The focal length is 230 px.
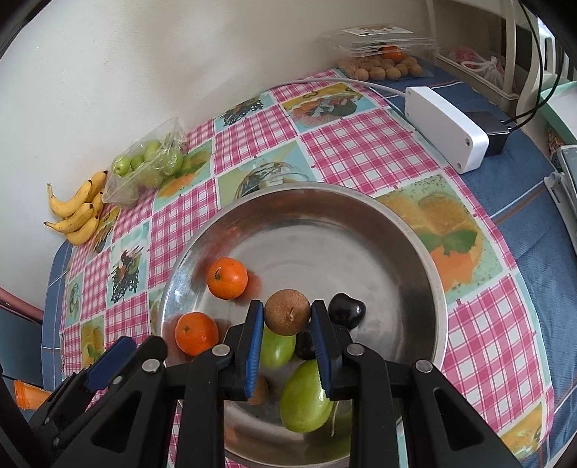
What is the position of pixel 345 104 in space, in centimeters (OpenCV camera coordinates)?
(8.0, -18.5, 28.2)

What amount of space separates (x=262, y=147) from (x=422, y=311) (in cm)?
26.4

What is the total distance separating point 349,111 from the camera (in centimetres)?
27.2

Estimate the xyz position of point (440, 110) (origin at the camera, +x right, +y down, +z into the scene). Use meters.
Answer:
(0.155, -0.130, 0.173)

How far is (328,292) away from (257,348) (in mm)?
104

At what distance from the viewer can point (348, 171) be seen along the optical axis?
22.8 cm

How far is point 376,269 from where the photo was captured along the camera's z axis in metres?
0.170

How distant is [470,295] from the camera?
5.28 inches

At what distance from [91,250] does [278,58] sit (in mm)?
552

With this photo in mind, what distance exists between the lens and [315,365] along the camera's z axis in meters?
0.130

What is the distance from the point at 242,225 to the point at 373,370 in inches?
7.12

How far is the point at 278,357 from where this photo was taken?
134 mm

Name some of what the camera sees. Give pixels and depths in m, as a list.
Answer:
- round brown fruit [287, 312]: 0.113 m
- metal bowl [323, 190]: 0.188 m
- white plastic box [446, 134]: 0.179 m

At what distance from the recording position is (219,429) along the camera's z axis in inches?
1.56

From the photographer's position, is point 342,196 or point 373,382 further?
point 342,196

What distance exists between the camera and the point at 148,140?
0.379 m

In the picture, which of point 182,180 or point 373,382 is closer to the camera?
point 373,382

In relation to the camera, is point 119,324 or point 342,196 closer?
point 342,196
